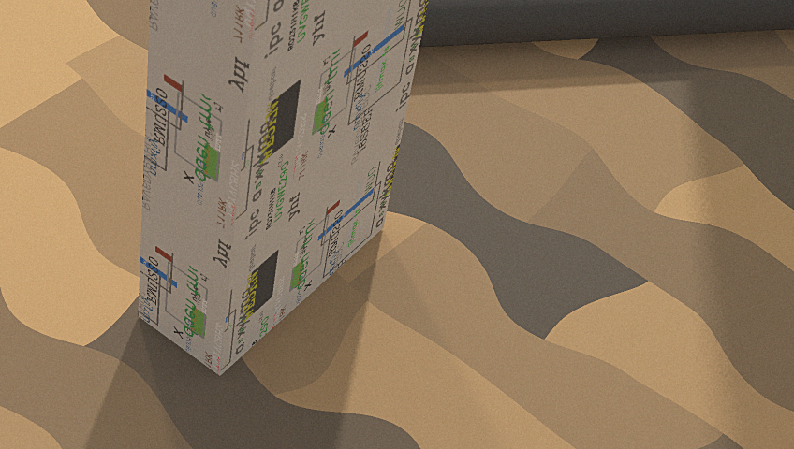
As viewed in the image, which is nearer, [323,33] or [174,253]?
[323,33]

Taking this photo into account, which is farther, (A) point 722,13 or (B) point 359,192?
(A) point 722,13

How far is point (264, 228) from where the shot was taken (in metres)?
0.527

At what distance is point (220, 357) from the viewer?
557 mm

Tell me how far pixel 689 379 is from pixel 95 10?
0.868ft

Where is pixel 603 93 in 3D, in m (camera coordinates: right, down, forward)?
(0.080, -0.051, 0.676)

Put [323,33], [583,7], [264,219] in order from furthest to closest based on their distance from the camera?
[583,7] → [264,219] → [323,33]

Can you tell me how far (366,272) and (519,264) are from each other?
5.5 centimetres

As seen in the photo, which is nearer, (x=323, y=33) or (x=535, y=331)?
(x=323, y=33)

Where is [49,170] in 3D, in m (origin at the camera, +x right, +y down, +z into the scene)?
(-0.122, -0.019, 0.612)

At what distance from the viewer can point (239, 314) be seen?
1.799 ft

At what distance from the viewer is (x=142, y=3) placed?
67.4cm

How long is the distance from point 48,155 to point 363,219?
11.6 cm

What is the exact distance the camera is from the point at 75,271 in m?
0.585

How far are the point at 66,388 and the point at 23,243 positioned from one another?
6.2 cm

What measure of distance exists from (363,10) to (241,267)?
0.289 feet

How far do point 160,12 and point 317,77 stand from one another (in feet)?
0.170

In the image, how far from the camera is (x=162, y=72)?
0.487 meters

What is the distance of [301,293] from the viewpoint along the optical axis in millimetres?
583

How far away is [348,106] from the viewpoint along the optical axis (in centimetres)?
52.9

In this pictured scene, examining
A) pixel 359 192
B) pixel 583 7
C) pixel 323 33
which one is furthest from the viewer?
pixel 583 7

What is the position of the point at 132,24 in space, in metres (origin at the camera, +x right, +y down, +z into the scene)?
(-0.101, -0.076, 0.666)

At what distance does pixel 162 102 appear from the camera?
495mm
